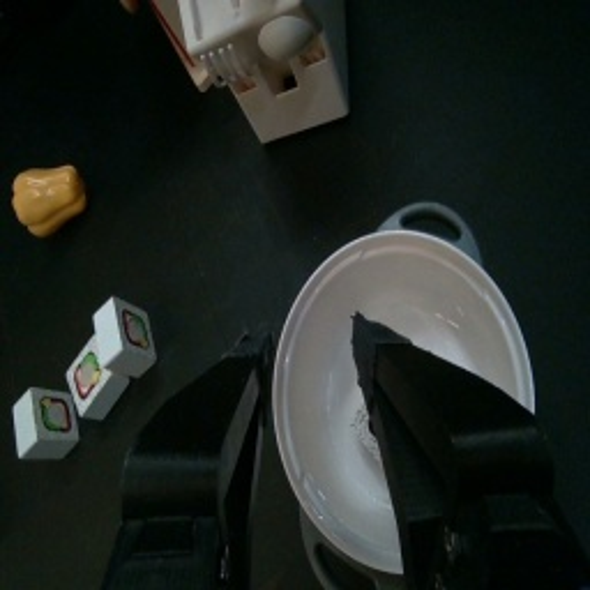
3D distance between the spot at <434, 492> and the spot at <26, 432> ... 320 mm
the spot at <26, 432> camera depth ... 290 mm
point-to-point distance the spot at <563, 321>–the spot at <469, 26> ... 181 mm
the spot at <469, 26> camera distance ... 273 mm
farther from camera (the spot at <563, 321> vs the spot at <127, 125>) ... the spot at <127, 125>
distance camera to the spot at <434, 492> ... 105 mm
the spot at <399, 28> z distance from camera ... 297 mm
